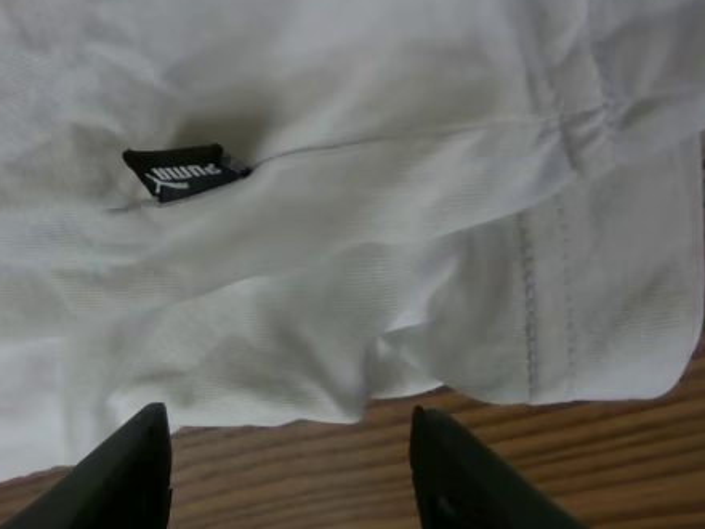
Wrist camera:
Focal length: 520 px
Prompt: how long is the black label
Report lengths in cm.
Response: ~2.2 centimeters

